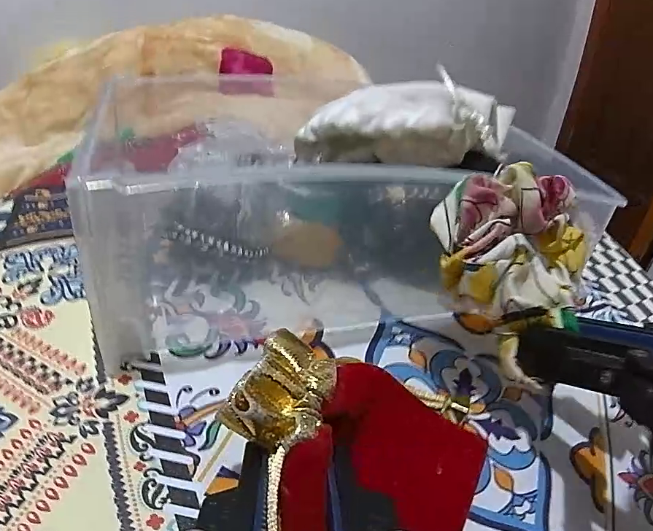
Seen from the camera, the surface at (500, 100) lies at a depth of 73.2 in.
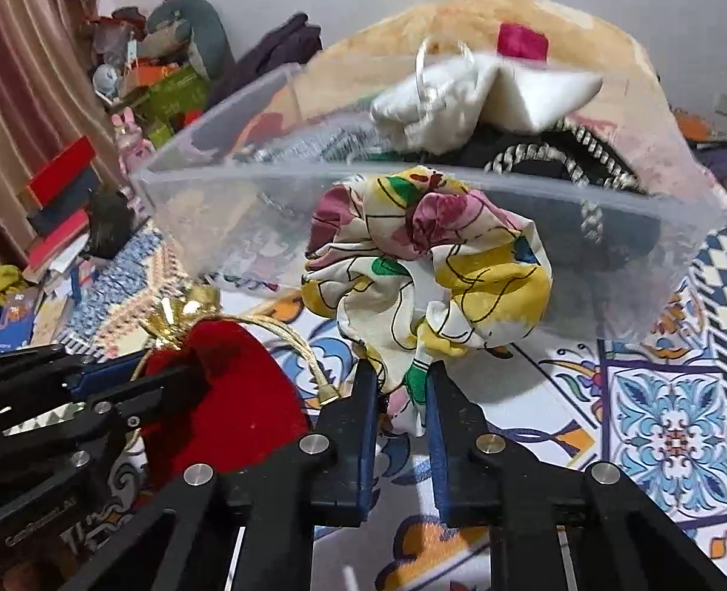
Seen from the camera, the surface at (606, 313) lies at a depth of 4.8 in.
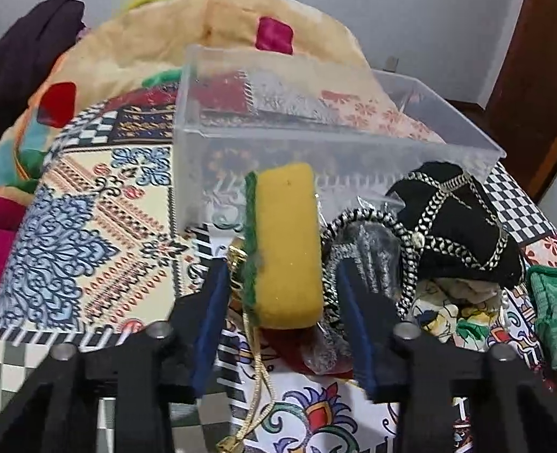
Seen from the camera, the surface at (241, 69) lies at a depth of 11.3 in.
